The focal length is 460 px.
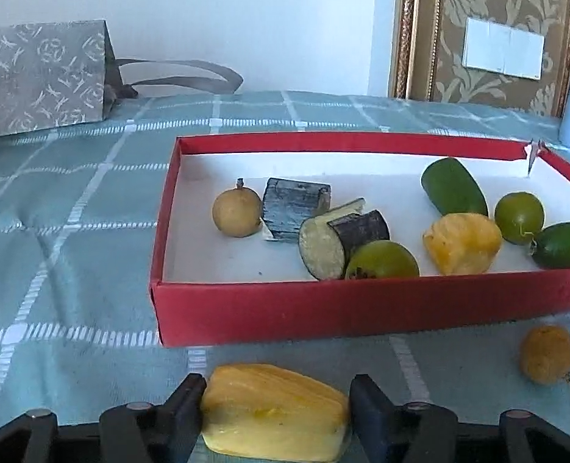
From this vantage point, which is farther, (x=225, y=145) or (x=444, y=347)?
(x=225, y=145)

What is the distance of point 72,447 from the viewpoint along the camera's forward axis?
0.273 ft

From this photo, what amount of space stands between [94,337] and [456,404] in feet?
0.517

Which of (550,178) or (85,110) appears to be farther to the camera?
(85,110)

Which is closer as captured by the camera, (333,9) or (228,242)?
(228,242)

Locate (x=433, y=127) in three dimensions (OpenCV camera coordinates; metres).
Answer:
(0.176, -0.126, 0.516)

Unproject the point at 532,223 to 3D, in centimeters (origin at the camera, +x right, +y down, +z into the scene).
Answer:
(15.9, -0.8, 26.3)

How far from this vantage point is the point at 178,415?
10.3 centimetres

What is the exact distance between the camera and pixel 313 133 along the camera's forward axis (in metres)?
0.344

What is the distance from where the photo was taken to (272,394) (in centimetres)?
12.7

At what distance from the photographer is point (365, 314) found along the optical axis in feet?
0.619

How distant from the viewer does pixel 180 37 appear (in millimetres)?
712

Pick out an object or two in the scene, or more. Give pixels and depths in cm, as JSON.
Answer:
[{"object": "grey patterned bag", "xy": [9, 77], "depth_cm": 42.0}, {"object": "round brown fruit", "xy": [547, 354], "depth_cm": 16.7}, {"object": "red tray", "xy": [405, 306], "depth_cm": 18.9}]

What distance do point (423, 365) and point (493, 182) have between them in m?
0.236

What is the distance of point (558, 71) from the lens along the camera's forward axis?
73.5 cm

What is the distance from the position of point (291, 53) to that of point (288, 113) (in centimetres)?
28.7

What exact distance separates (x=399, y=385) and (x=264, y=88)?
0.683 metres

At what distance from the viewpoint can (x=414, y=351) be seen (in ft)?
0.627
